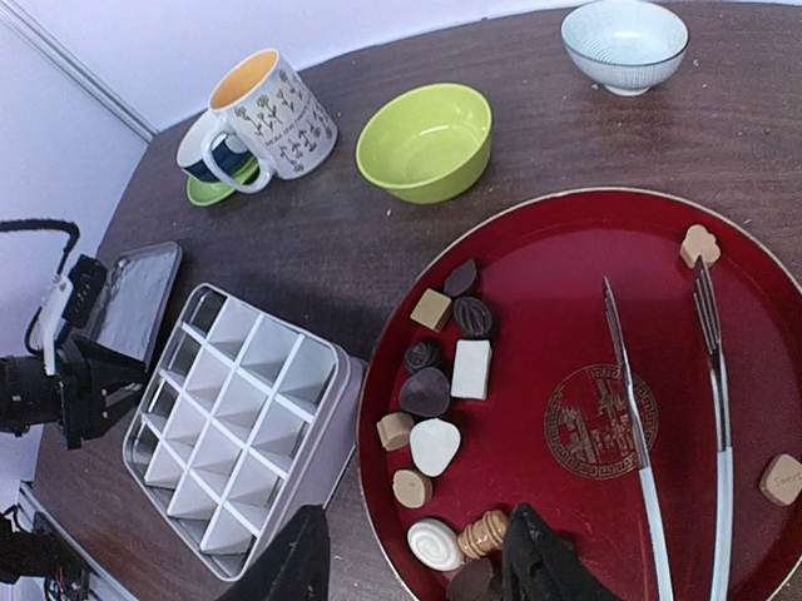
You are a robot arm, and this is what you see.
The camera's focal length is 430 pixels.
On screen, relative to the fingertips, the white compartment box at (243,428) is higher.
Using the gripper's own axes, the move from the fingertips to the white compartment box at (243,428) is 12.1 centimeters left, 11.4 centimeters down and 15.9 centimeters forward.
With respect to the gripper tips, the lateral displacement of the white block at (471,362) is 3.8 centimeters right.
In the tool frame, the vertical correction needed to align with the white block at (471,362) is 5.5 centimeters down.
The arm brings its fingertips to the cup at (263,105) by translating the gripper 13.3 centimeters left, 10.8 centimeters up and 32.2 centimeters forward.
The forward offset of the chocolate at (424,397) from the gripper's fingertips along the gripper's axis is 15.2 centimeters.
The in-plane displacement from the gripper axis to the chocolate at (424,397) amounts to 0.8 centimeters right and 7.6 centimeters down.
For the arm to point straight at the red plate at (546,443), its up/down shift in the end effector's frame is 8.8 centimeters down.
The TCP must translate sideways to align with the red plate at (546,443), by 8.2 centimeters right.
